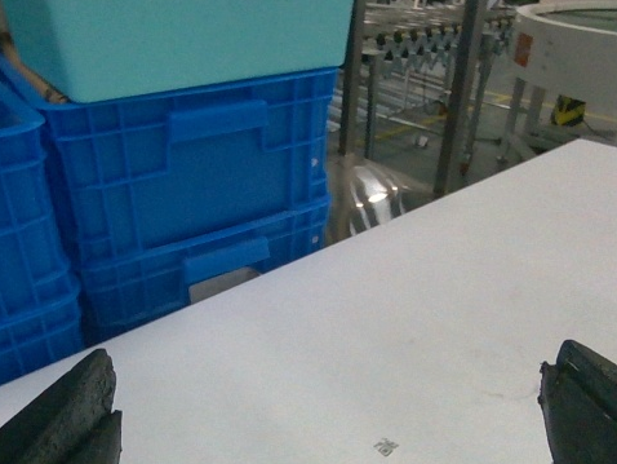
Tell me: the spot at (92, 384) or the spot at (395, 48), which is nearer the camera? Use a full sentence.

In the comparison between the spot at (92, 384) and the spot at (395, 48), the closer to the camera is the spot at (92, 384).

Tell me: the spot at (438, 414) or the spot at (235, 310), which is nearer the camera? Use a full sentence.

In the comparison between the spot at (438, 414) and the spot at (235, 310), the closer to the camera is the spot at (438, 414).

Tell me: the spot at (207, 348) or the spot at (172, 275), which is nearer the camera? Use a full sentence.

In the comparison between the spot at (207, 348) and the spot at (172, 275), the closer to the camera is the spot at (207, 348).

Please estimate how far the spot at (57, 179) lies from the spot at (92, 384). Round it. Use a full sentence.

The estimated distance from the spot at (92, 384) to the spot at (57, 179) is 43 cm.

